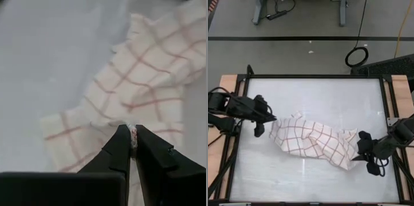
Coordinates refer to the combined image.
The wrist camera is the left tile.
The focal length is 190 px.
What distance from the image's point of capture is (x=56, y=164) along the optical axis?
336 mm

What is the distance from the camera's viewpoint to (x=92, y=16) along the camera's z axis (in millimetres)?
528

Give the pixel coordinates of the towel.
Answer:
[131,124]

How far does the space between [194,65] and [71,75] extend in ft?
0.947

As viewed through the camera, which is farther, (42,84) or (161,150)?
(42,84)

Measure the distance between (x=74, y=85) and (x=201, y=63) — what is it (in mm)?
304

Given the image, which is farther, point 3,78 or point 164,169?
point 3,78

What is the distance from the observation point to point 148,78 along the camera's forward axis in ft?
1.302

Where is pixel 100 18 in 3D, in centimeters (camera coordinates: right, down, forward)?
(-0.7, -23.9, 52.7)

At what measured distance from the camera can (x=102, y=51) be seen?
46.9cm

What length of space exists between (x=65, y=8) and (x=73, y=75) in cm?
23.1

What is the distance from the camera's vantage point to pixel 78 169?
1.070 feet

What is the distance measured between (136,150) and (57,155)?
27.4 centimetres

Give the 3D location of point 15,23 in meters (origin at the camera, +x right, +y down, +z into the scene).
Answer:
(-0.223, -0.203, 0.487)

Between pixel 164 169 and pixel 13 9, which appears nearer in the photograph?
pixel 164 169

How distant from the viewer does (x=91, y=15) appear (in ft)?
1.734

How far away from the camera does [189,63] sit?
414mm

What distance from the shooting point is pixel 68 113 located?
38.0cm
